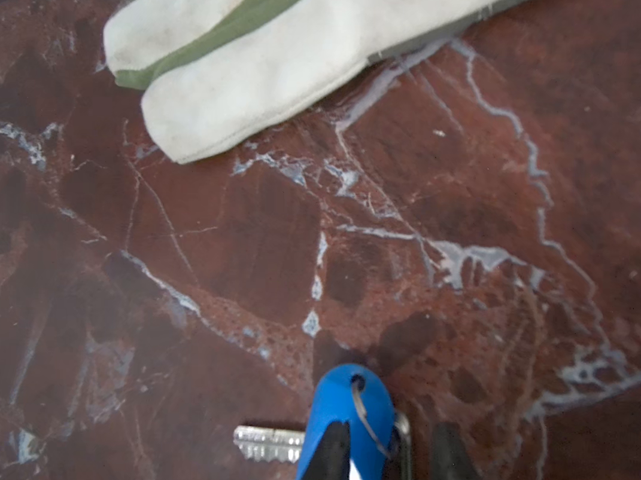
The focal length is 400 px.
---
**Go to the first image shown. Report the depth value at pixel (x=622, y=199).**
8.5 centimetres

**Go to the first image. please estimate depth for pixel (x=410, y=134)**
11.3 centimetres

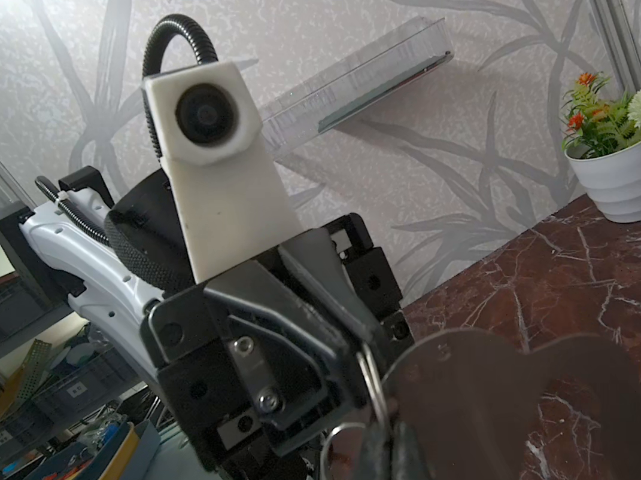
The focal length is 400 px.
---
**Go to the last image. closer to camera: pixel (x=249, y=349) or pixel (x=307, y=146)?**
Pixel (x=249, y=349)

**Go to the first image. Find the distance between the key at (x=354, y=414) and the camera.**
10.2 centimetres

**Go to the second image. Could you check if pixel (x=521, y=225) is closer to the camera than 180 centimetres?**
Yes

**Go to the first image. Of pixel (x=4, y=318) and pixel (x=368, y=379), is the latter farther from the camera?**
No

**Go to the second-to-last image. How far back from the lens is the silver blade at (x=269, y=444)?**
12.2 centimetres

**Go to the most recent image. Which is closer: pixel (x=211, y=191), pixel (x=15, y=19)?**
Pixel (x=211, y=191)

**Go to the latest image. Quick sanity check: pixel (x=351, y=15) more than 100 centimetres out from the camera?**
No

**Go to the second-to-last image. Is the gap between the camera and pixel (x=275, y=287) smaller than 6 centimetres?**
No

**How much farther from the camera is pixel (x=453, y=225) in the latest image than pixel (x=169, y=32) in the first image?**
61.3 centimetres

